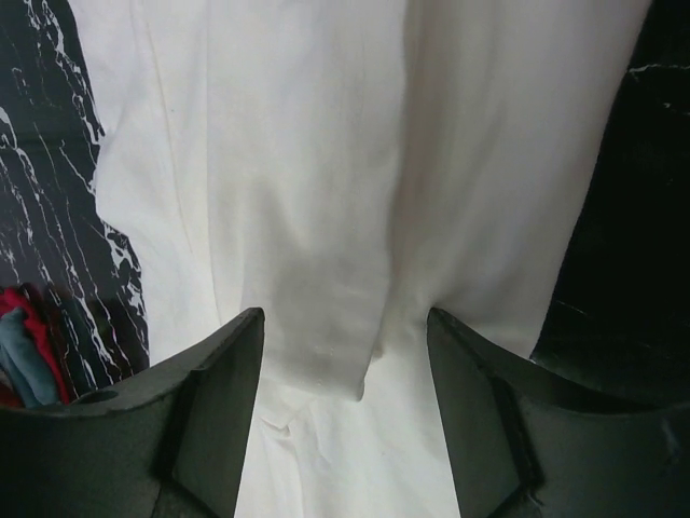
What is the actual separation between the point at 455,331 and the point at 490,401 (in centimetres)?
3.3

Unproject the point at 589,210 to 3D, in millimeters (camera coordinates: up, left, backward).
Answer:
(15, -68, -118)

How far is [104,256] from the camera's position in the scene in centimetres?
30.9

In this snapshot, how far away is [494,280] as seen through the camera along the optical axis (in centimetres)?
14.0

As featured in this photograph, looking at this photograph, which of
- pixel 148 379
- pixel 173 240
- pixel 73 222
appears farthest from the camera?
pixel 73 222

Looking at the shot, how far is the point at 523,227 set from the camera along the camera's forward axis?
130mm

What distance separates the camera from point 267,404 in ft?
0.651

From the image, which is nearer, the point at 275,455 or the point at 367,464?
the point at 367,464

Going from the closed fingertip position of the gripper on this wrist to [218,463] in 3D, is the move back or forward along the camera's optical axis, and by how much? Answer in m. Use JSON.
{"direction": "back", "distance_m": 0.052}

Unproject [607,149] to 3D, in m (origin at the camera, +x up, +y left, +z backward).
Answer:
(0.030, -0.069, -0.112)

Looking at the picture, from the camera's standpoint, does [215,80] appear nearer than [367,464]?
Yes

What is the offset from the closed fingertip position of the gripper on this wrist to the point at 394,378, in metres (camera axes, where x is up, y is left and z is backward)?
(-0.024, -0.019, -0.012)

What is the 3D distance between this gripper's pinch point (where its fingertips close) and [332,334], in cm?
1.3

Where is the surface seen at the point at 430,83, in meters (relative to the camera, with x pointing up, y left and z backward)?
(0.054, -0.024, -0.125)

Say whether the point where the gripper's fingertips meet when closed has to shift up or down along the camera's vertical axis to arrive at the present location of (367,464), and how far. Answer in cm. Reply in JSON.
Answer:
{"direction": "down", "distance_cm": 6.8}

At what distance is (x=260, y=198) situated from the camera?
16.3cm

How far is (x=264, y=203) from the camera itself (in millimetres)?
163

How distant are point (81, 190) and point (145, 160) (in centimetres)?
13.1

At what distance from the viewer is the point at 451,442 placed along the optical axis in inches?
4.57

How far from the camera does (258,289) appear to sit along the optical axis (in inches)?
6.76

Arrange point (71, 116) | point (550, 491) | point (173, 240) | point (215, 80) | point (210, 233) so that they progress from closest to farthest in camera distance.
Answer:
point (550, 491) → point (215, 80) → point (210, 233) → point (173, 240) → point (71, 116)

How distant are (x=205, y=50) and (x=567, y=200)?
141 millimetres

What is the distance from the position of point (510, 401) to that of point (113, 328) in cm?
34.2

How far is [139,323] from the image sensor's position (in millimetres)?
306

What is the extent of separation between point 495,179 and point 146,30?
161 mm

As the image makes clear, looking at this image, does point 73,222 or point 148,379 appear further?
point 73,222

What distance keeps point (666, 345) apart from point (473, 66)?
0.317 feet
